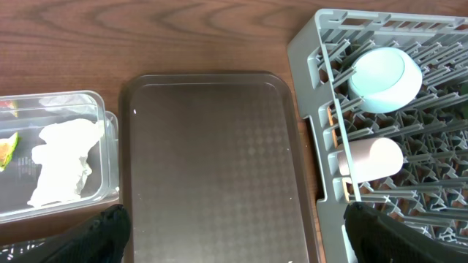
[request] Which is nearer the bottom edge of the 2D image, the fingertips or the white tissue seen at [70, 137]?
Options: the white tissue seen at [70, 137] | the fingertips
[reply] the fingertips
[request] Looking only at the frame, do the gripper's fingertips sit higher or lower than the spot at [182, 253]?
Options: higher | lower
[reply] higher
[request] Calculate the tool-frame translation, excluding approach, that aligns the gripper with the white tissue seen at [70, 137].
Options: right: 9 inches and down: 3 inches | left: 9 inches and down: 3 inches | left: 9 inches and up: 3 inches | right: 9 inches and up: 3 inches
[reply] left: 9 inches and down: 3 inches
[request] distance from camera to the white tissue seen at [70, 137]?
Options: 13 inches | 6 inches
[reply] 13 inches
